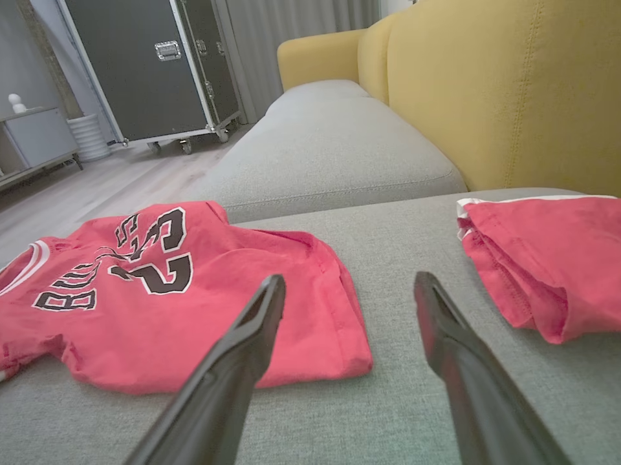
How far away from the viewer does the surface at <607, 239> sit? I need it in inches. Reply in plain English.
7.2 inches.

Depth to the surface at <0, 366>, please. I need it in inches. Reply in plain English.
8.5 inches.

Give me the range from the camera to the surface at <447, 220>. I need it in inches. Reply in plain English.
It's about 12.9 inches away.

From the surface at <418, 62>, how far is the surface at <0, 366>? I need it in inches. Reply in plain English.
Approximately 40.7 inches.

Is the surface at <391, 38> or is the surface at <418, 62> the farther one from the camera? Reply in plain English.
the surface at <391, 38>

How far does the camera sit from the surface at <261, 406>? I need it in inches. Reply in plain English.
Looks like 6.7 inches.

